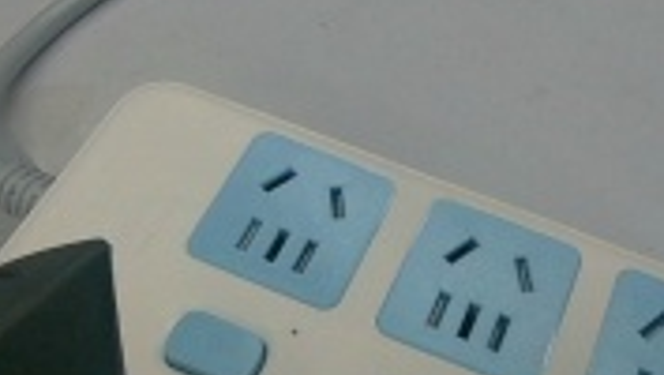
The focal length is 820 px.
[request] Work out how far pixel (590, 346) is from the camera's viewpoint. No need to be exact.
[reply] Approximately 15 cm.
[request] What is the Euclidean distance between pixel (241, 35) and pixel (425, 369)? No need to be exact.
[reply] Approximately 12 cm.
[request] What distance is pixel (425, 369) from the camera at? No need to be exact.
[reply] Approximately 15 cm.
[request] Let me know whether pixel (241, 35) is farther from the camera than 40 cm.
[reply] No.
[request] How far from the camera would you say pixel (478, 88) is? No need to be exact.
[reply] Approximately 23 cm.
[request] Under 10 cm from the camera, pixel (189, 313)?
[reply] No.
